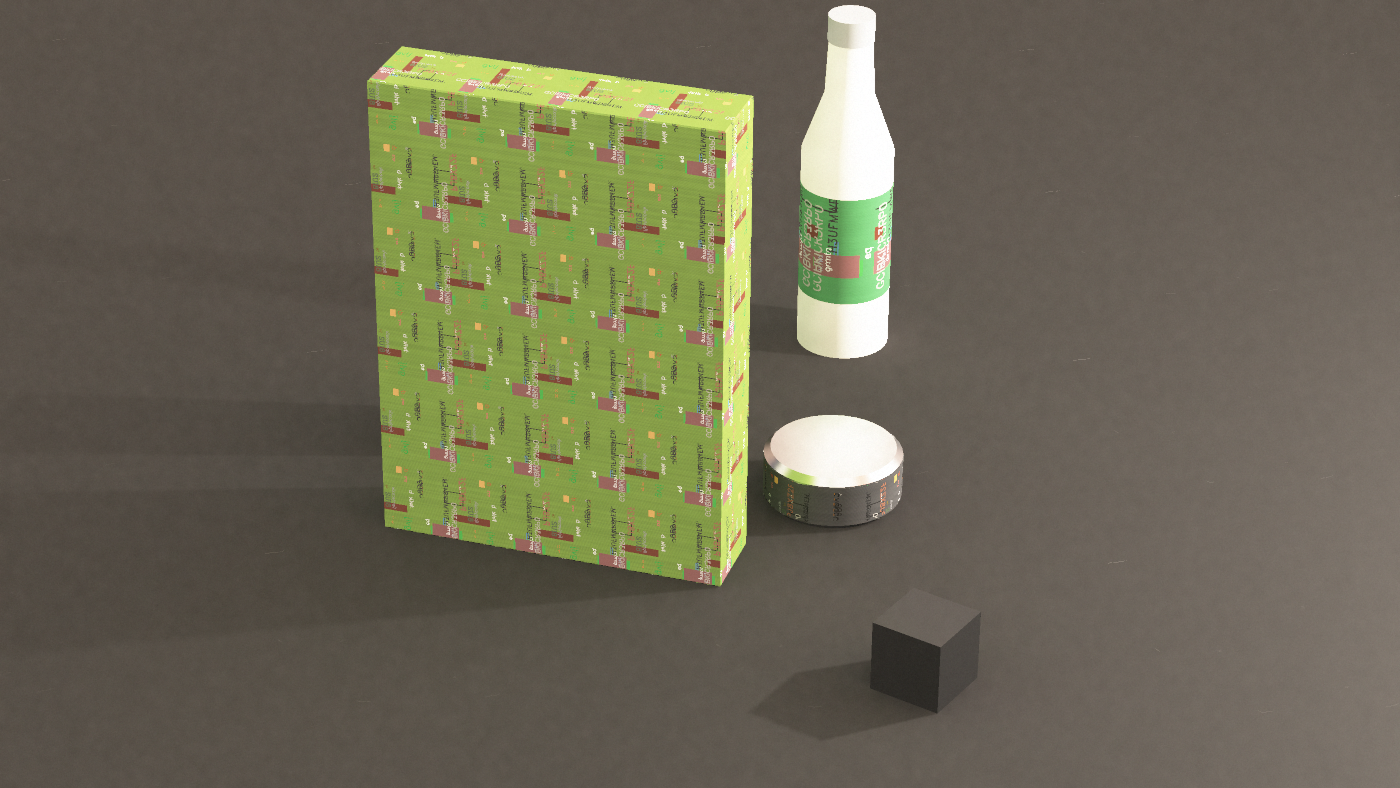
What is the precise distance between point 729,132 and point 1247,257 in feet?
2.073

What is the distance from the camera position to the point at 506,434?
82.87 inches

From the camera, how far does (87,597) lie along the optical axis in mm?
2093

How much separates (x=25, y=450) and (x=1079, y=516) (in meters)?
0.655

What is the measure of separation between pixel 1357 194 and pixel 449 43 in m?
0.714

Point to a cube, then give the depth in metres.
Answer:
(925, 650), 1.982 metres

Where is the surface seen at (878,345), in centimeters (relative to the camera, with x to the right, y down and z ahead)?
(11.7, -3.2, 236.3)

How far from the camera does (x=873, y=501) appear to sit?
2.162 meters

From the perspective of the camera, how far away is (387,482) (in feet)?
7.048

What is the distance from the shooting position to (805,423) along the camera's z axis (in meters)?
2.208

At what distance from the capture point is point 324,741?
196.8 cm

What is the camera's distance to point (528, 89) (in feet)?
6.600

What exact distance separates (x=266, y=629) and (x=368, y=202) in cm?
55.6

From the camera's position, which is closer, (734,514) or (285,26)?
(734,514)

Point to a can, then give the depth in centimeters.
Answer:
(832, 471), 215.8 centimeters

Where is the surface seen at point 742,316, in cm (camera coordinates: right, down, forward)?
(2.4, -4.4, 206.0)

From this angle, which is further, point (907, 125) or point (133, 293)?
point (907, 125)

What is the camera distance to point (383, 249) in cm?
207.1

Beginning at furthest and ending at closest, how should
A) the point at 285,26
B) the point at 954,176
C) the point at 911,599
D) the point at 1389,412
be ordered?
1. the point at 285,26
2. the point at 954,176
3. the point at 1389,412
4. the point at 911,599
